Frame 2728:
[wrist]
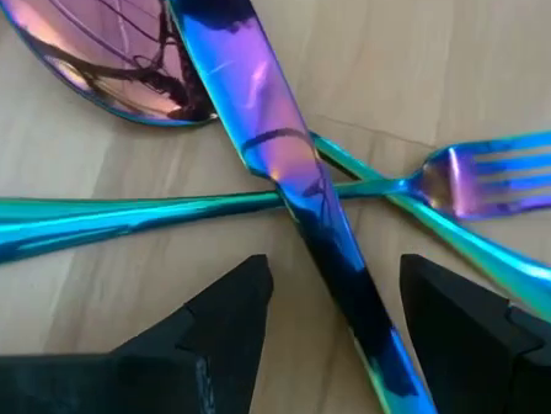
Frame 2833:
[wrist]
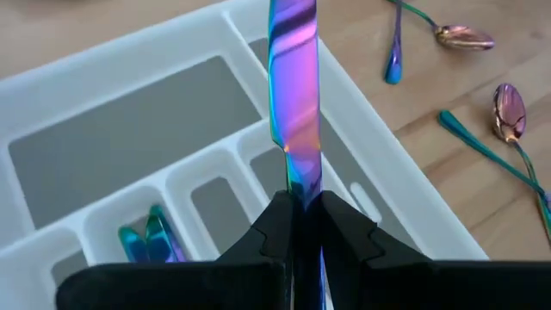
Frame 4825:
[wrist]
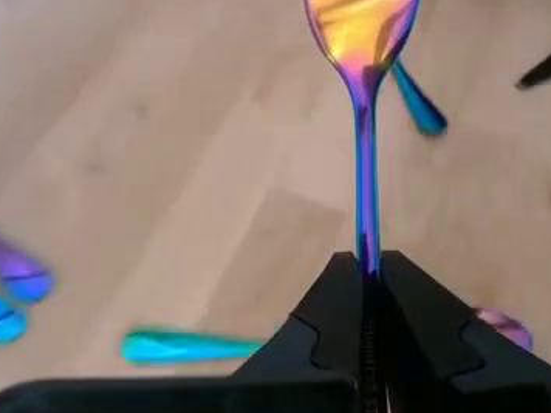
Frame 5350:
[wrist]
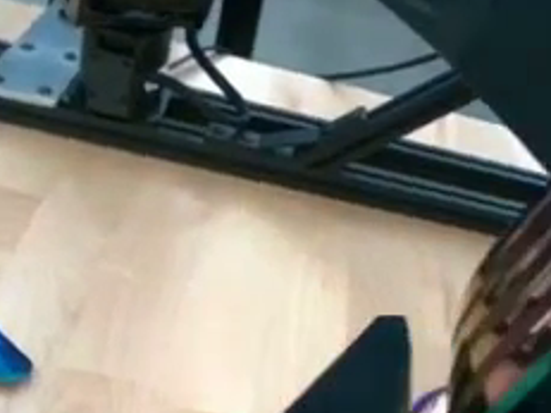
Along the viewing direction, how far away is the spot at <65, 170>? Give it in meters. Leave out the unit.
0.509
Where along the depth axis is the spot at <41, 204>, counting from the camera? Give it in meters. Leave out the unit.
0.477
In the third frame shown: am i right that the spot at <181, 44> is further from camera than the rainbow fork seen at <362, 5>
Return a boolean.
true
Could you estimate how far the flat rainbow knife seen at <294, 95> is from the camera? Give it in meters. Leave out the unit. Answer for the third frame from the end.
0.087
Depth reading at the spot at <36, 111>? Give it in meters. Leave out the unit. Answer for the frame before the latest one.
0.335
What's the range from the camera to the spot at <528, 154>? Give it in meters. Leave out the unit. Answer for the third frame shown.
0.307
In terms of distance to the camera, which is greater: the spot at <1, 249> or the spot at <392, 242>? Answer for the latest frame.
spot at <392, 242>
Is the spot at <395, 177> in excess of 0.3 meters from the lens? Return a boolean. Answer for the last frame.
true
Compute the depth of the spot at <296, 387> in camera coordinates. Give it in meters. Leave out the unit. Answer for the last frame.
0.399
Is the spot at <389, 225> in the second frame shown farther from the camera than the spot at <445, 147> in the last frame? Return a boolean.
false
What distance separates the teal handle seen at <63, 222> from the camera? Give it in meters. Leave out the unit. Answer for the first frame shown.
0.097
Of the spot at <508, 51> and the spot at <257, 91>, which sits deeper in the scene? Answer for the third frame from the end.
spot at <508, 51>
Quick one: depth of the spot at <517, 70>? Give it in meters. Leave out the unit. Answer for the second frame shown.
0.341
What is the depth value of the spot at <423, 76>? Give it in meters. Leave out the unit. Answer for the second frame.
0.322
